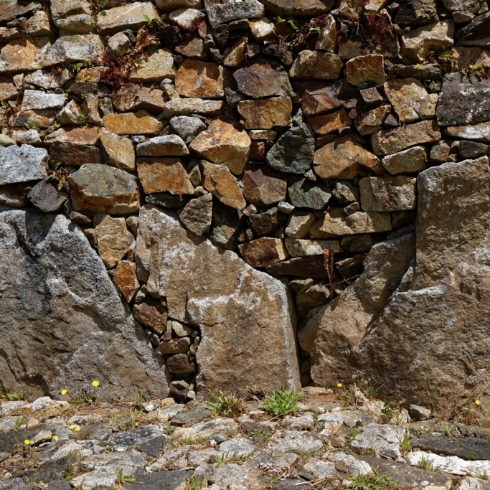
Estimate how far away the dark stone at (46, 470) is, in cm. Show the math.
Edge pixels: (22, 477), (75, 462)
Actual size ~ 28.2 cm
Size in the image = sqrt((75 - 22)**2 + (477 - 462)**2) = 55 px
Focal length ~ 610 px
Distance from the camera = focal length * actual size / size in the image = 610 * 28.2 / 55 = 312.8 cm
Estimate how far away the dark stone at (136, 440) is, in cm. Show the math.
Edge pixels: (109, 436), (165, 446)
Actual size ~ 32.4 cm
Size in the image = sqrt((165 - 109)**2 + (446 - 436)**2) = 57 px
Distance from the camera = focal length * actual size / size in the image = 610 * 32.4 / 57 = 346.7 cm
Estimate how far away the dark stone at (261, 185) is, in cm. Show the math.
Edge pixels: (242, 185), (286, 185)
Actual size ~ 28.0 cm
Size in the image = 286 - 242 = 44 px
Distance from the camera = focal length * actual size / size in the image = 610 * 28.0 / 44 = 388.2 cm
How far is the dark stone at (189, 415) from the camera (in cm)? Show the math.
Edge pixels: (171, 424), (210, 407)
Actual size ~ 26.1 cm
Size in the image = sqrt((210 - 171)**2 + (424 - 407)**2) = 43 px
Distance from the camera = focal length * actual size / size in the image = 610 * 26.1 / 43 = 370.3 cm
